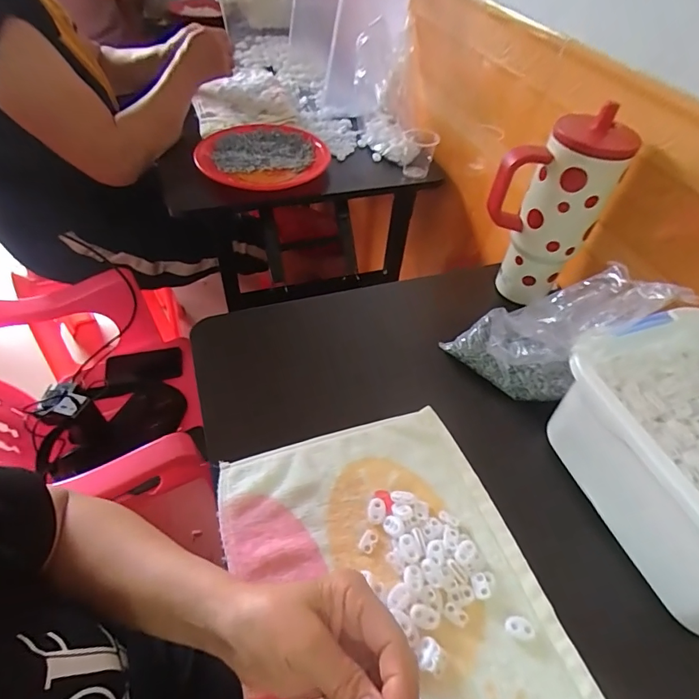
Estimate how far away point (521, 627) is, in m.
0.326
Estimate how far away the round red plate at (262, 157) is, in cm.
79.6
